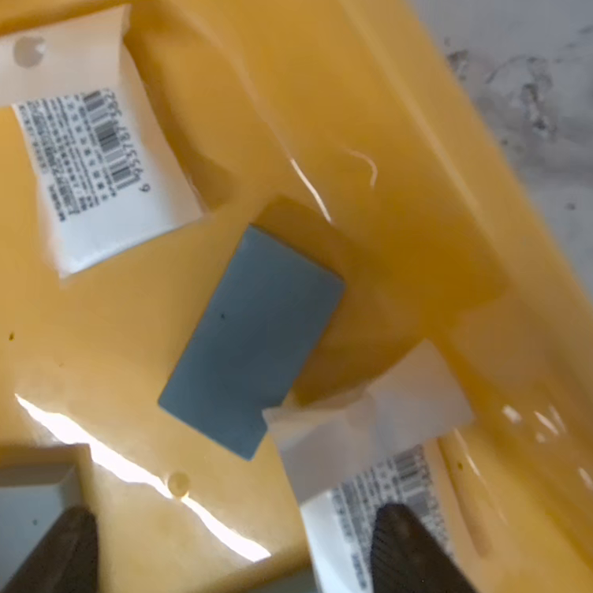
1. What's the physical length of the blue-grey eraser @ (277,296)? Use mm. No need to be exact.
Around 44 millimeters.
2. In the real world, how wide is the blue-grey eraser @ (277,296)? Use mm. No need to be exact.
Around 24 millimeters.
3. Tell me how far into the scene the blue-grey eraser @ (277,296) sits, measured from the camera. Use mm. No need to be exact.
Around 115 millimeters.
